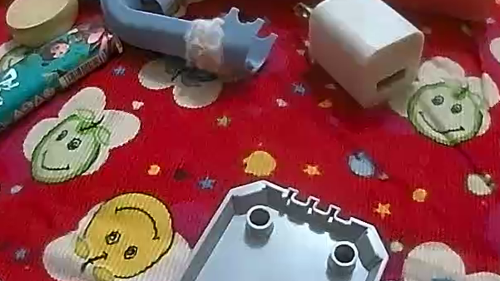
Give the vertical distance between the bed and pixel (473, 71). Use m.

0.000 m.

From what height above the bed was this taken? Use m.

0.121 m.

